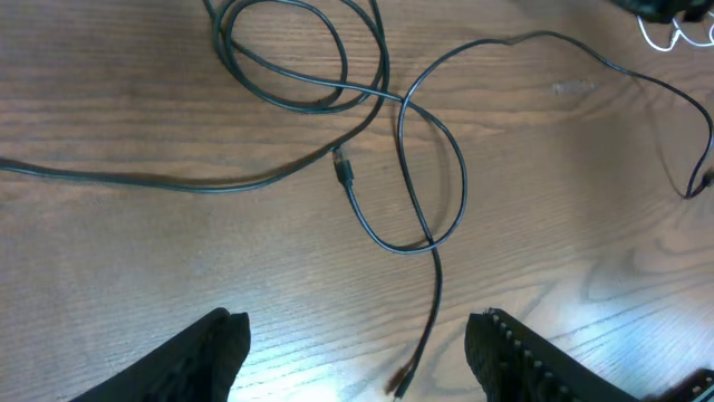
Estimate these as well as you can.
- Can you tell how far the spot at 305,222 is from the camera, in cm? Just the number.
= 30.9
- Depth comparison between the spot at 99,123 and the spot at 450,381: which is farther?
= spot at 450,381
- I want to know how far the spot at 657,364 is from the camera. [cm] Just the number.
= 47.7
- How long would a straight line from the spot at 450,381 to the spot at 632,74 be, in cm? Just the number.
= 50.6
